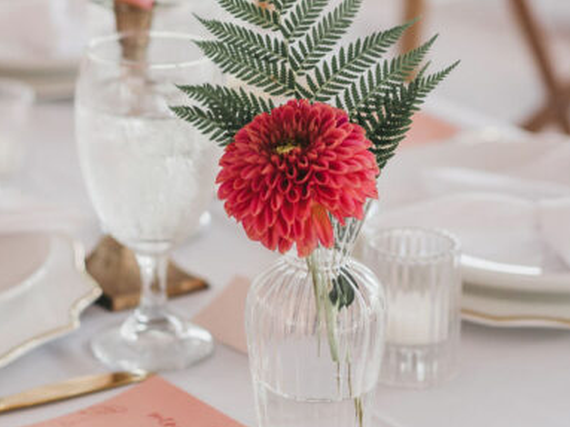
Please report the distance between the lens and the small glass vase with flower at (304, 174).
~1.30 meters
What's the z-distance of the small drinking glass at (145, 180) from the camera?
~1.49 meters
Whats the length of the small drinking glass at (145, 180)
~0.18 meters
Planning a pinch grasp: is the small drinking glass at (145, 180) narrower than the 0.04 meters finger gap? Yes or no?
no
